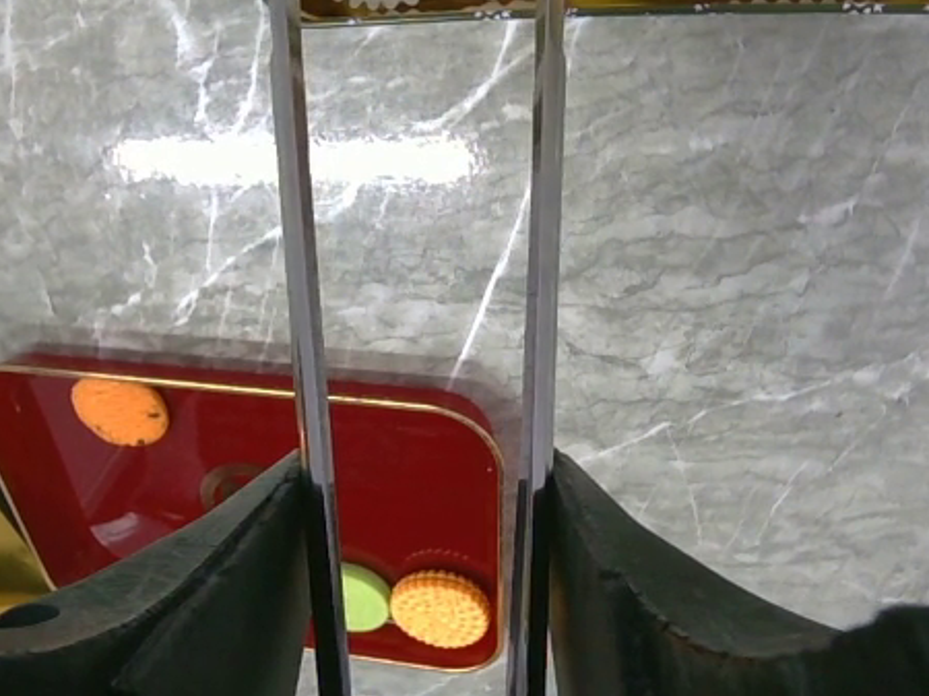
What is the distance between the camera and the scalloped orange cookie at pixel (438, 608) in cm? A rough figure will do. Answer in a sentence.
The depth is 38 cm.
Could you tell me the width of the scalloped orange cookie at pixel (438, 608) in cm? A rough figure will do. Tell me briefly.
Close to 5 cm.
